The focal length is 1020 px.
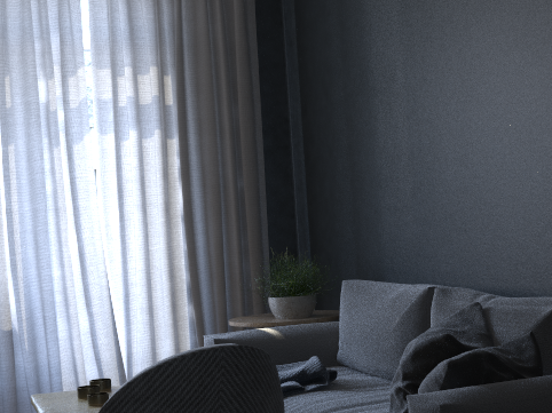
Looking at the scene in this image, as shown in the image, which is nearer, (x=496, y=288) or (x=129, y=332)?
(x=496, y=288)

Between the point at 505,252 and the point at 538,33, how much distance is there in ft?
2.73

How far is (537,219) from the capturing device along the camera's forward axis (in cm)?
359

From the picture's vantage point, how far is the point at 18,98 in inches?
212

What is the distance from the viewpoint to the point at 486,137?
3895 millimetres

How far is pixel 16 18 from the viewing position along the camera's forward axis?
17.7ft

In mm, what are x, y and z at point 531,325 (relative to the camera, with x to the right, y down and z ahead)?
(763, 355, 3007)

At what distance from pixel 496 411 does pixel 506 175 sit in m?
1.43

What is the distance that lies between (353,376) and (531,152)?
122cm

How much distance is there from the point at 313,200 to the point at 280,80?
791 mm

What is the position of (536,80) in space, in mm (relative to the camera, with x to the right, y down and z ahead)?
(920, -445, 3547)

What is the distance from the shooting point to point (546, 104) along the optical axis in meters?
3.49

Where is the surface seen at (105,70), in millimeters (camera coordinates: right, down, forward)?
(-918, -737, 5517)

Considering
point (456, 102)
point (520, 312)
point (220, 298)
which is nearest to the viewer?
point (520, 312)

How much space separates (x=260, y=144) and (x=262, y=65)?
1.69 ft

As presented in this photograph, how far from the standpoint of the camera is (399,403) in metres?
3.06

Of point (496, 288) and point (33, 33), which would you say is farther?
point (33, 33)

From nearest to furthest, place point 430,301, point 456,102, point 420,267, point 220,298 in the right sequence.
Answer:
point 430,301, point 456,102, point 420,267, point 220,298

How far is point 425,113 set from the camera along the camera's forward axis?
14.3 ft

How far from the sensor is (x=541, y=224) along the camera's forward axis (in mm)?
3571

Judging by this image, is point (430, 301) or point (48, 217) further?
point (48, 217)

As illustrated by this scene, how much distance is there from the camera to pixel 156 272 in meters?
5.52

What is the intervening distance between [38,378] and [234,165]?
1537mm
